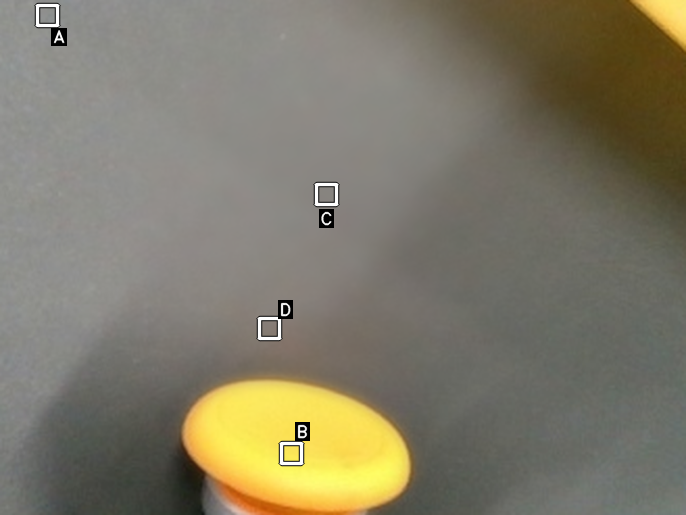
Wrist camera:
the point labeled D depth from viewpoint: 15.2 centimeters
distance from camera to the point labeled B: 12.7 centimeters
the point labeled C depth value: 15.0 centimeters
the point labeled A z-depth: 13.3 centimeters
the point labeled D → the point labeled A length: 6.8 centimeters
